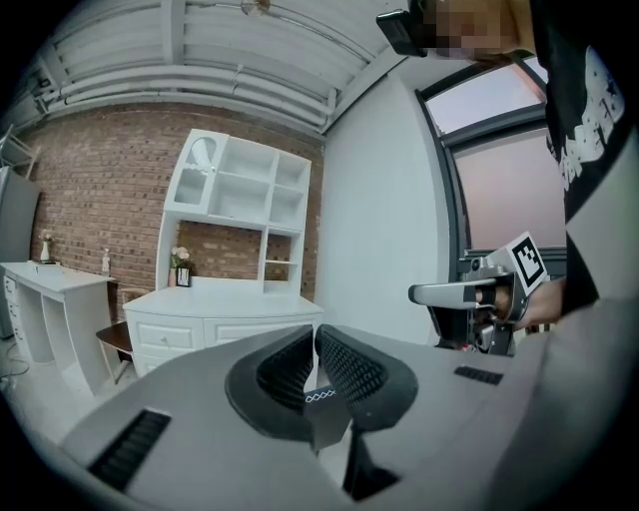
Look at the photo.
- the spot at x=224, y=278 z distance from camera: 1099 millimeters
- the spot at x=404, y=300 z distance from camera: 737 millimeters
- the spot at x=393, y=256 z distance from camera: 823 millimeters
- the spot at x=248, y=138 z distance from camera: 1209 millimeters
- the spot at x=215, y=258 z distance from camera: 1102 millimeters
